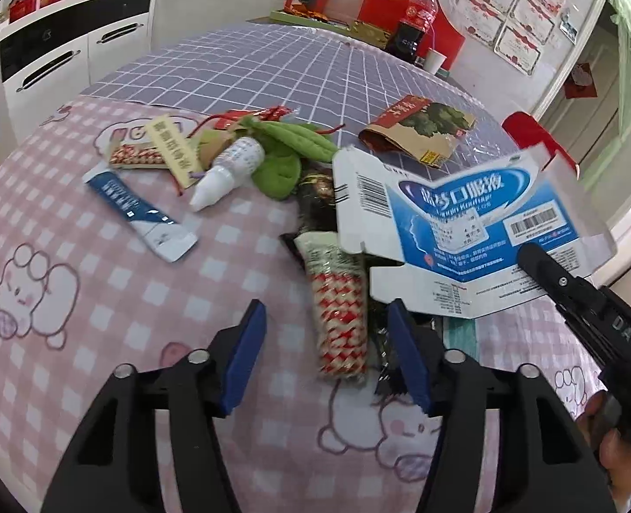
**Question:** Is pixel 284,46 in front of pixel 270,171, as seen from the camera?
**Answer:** No

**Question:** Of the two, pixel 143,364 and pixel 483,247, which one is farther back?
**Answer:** Pixel 483,247 is deeper.

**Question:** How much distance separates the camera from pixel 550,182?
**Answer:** Depth: 0.128 m.

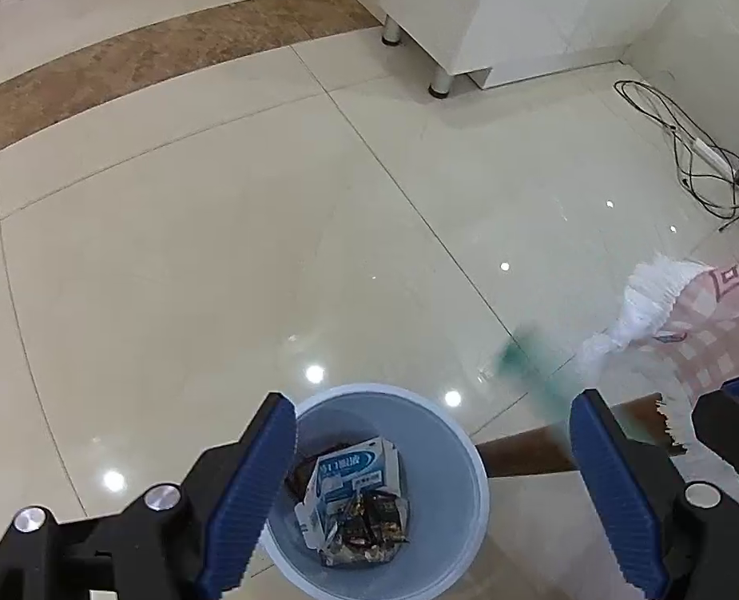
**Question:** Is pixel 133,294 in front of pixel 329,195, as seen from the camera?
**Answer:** Yes

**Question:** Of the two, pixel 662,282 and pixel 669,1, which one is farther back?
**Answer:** Pixel 669,1 is deeper.

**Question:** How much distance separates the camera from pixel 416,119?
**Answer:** Depth: 1.068 m.

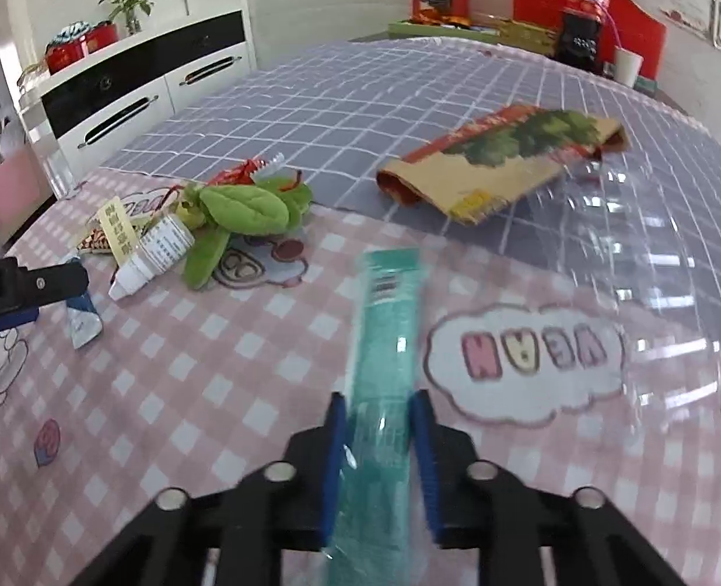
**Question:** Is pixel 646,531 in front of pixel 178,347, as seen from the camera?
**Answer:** Yes

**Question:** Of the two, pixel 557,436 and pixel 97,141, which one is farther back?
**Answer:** Pixel 97,141 is deeper.

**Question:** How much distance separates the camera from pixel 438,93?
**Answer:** Depth: 0.364 m.

